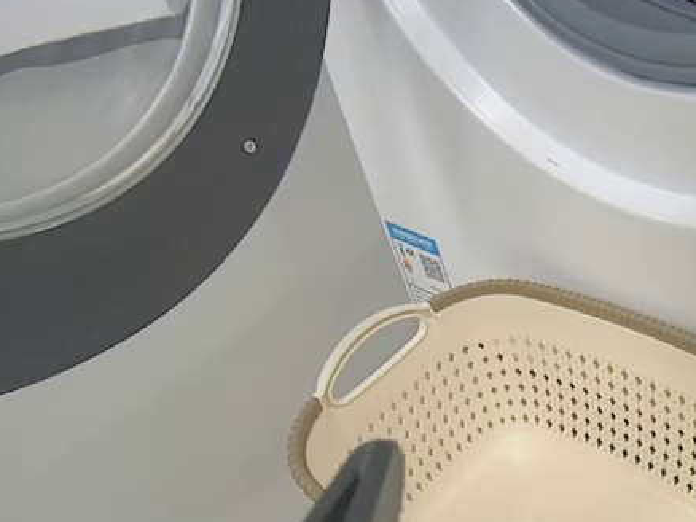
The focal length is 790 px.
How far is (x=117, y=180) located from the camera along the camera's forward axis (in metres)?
0.476

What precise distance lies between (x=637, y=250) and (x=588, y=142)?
0.073 metres

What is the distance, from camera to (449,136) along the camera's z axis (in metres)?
0.540

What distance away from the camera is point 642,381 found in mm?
499

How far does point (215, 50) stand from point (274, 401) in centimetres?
36.2

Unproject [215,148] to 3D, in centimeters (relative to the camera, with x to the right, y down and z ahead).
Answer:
(-7.4, -6.4, 49.4)

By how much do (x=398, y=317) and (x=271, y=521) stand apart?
0.202 meters

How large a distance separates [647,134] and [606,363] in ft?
0.563

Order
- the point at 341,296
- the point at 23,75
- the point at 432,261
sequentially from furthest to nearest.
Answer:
1. the point at 341,296
2. the point at 432,261
3. the point at 23,75

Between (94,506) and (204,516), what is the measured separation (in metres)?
0.109

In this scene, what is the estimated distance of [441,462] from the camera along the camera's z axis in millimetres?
595

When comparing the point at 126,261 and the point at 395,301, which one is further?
the point at 395,301

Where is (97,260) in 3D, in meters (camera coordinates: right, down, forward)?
(-0.136, 0.001, 0.482)

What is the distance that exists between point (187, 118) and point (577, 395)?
0.321 meters

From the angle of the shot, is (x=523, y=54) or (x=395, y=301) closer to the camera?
(x=523, y=54)

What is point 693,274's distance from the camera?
43.4 cm

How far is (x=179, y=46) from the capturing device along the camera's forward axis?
46.8cm

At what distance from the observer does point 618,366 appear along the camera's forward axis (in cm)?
51.3

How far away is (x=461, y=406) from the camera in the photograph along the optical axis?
0.596 metres

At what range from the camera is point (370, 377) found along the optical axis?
549mm

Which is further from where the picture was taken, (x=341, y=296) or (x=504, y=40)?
(x=341, y=296)

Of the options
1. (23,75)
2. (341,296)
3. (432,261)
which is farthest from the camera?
(341,296)

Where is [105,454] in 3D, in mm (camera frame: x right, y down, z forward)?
(-213, 176, 754)
